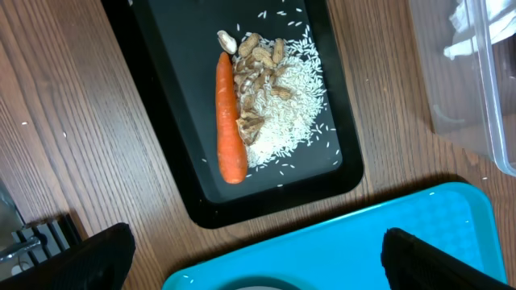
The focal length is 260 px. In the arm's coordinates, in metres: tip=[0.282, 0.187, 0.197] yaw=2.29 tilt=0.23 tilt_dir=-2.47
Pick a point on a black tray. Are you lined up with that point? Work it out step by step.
Black tray: pixel (165, 29)
Spot straight below the gripper: (256, 139)
Offset right in the picture ≈ -0.095 m
Offset up in the picture ≈ 0.110 m
Picture right, in the arm's axes = (cos(yaw), sin(yaw)) = (cos(2.29), sin(2.29)) = (-0.659, 0.752)
Picture up, in the arm's axes = (-sin(yaw), cos(yaw)) = (-0.752, -0.659)
Move = offset right · picture right + offset up · picture up = -0.095 · (-0.659, 0.752) + 0.110 · (-0.752, -0.659) = (-0.020, -0.144) m
New position = tip + move = (0.282, 0.187) + (-0.020, -0.144) = (0.262, 0.043) m
Length of the move = √((-0.020)² + (-0.144)²) = 0.145 m
Lined up (within 0.02 m)? 0.145 ≥ 0.02, so no
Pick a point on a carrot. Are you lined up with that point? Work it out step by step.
Carrot: pixel (231, 153)
Spot straight below the gripper: (256, 139)
Offset right in the picture ≈ -0.026 m
Offset up in the picture ≈ -0.013 m
Picture right, in the arm's axes = (cos(yaw), sin(yaw)) = (cos(2.29), sin(2.29)) = (-0.659, 0.752)
Picture up, in the arm's axes = (-sin(yaw), cos(yaw)) = (-0.752, -0.659)
Move = offset right · picture right + offset up · picture up = -0.026 · (-0.659, 0.752) + (-0.013) · (-0.752, -0.659) = (0.027, -0.011) m
New position = tip + move = (0.282, 0.187) + (0.027, -0.011) = (0.309, 0.176) m
Length of the move = √(0.027² + (-0.011)²) = 0.029 m
Lined up (within 0.02 m)? 0.029 ≥ 0.02, so no
